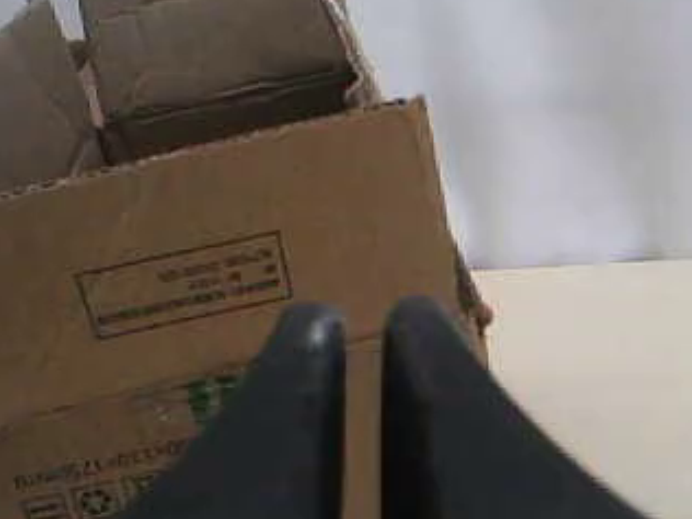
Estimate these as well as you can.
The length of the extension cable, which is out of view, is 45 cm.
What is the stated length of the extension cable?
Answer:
The extension cable is 45 cm long.
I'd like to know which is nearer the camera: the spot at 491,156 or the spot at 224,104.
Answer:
the spot at 224,104
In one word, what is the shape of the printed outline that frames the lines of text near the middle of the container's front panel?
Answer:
Rectangular
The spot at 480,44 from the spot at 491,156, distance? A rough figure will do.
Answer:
7 cm
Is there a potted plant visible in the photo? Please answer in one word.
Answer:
No
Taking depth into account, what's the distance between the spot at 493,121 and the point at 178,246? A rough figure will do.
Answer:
41 cm
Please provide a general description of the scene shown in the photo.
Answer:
An open, worn brown container with printed markings stands on a pale surface, with a whitish backdrop behind it. Two dark, blurred gripper fingers extend into the foreground from the bottom of the view.
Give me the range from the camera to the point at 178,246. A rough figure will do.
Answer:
28 cm
